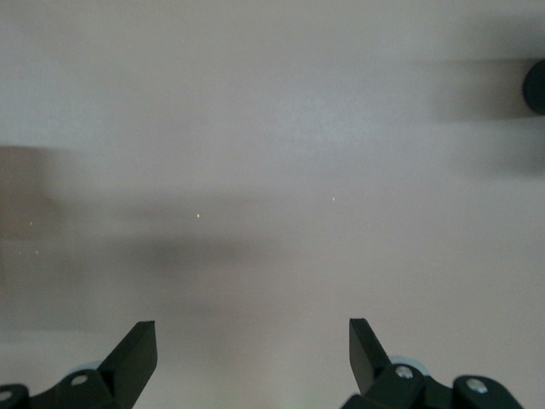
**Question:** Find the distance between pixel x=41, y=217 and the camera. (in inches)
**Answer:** Approximately 23.6 inches.

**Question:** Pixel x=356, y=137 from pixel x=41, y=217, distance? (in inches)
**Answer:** Approximately 23.2 inches.

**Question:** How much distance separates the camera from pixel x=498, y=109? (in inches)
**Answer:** Approximately 22.1 inches.

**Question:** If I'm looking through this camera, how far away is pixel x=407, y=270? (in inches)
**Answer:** Approximately 23.9 inches.

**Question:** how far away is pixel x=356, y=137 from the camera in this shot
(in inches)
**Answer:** Approximately 22.6 inches.

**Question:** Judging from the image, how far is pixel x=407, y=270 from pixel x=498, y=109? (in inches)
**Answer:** Approximately 12.6 inches.

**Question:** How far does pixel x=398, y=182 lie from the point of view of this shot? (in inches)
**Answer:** Approximately 22.9 inches.

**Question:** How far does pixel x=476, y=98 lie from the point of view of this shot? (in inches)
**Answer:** Approximately 22.0 inches.

